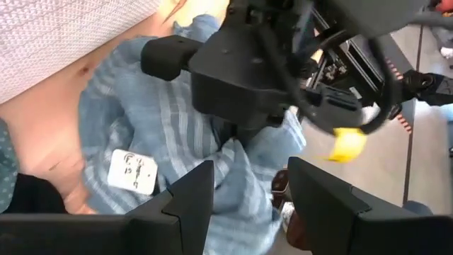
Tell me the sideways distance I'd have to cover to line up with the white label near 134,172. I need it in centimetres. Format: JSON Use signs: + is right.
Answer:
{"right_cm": -10.2}
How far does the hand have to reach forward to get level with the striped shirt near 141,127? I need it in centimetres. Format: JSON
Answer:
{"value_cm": 10.8}
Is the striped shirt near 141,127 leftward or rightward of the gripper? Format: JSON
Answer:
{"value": "left"}
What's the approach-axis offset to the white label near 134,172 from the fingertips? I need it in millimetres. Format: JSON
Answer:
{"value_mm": 98}
